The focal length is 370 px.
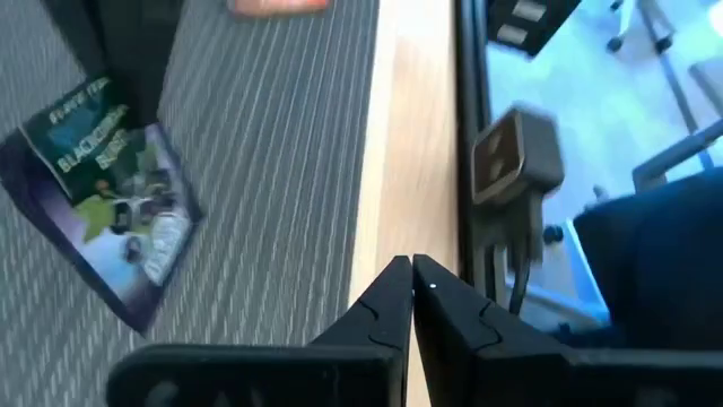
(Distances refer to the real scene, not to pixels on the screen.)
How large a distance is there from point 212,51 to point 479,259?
217 mm

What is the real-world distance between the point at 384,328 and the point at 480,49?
30.6cm

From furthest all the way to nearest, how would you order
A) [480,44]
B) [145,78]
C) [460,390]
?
[480,44] → [145,78] → [460,390]

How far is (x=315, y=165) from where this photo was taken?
0.23 m

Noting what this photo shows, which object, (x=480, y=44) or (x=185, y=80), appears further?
(x=480, y=44)

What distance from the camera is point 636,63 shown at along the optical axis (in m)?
2.02

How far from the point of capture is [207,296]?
0.588 ft

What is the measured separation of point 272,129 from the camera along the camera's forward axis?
8.99 inches

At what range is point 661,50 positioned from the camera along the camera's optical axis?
216.4 centimetres

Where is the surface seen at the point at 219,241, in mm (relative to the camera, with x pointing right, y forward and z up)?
(-76, 192, -17)

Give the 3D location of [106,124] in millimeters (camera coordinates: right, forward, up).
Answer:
(-80, 113, 26)

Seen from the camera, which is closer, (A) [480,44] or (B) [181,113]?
(B) [181,113]

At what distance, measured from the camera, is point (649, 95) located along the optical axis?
190.8 centimetres

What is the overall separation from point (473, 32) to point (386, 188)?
17.9cm

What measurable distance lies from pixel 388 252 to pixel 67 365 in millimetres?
159

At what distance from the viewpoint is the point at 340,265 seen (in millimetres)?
205

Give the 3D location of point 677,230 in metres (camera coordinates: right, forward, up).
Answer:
(0.503, 0.581, -0.035)

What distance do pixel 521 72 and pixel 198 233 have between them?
71.61 inches

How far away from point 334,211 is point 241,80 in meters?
0.11

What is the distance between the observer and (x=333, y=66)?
262mm

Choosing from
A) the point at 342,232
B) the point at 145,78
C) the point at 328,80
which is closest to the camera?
the point at 145,78

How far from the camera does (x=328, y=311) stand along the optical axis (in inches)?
7.55
